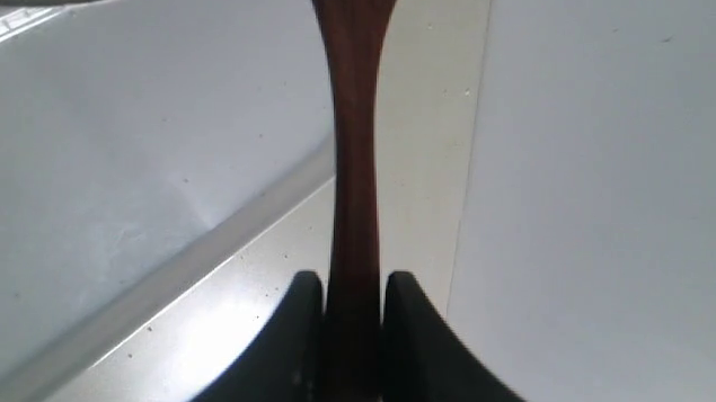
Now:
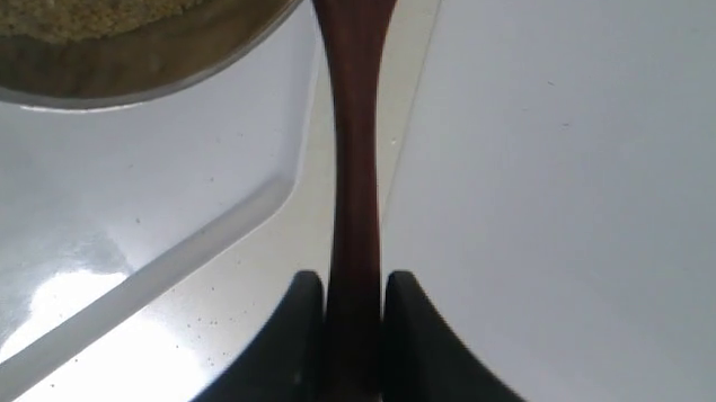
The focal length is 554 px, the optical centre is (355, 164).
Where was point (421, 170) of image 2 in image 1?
[501, 124]
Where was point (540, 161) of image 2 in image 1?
[636, 93]
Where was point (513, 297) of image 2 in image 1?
[618, 256]
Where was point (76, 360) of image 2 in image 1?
[151, 327]
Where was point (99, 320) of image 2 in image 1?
[167, 285]
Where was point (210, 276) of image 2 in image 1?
[280, 242]
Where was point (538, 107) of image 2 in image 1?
[628, 29]
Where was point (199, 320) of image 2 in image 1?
[275, 288]
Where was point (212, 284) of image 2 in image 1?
[284, 250]
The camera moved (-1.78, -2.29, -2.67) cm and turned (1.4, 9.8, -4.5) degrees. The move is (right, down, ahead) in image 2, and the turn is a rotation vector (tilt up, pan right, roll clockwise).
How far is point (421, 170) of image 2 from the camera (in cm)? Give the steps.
In image 1: (501, 124)
Lens distortion: small
Without the rotation = (501, 124) rotated by (-1.4, -9.8, 4.5) degrees = (405, 146)
Disparity in y = 146 - 170 = -24 px
Pixels from centre = 146 - 164 = -18 px
Depth = (focal length * move down - pixels from centre * move ahead) / disparity = (554 * (-2.29) - (-18) * (-2.67)) / (-24) = (-1268.66 - 48.06) / (-24) = -1316.72 / (-24) = 54.9 cm
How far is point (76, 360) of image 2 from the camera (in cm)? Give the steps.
In image 1: (151, 327)
Lens distortion: small
Without the rotation = (151, 327) rotated by (-1.4, -9.8, 4.5) degrees = (18, 335)
Disparity in x = 18 - 76 = -58 px
Pixels from centre = 18 - 355 = -337 px
Depth = (focal length * move right - pixels from centre * move ahead) / disparity = (554 * (-1.78) - (-337) * (-2.67)) / (-58) = (-986.12 - 899.79) / (-58) = -1885.91 / (-58) = 32.5 cm
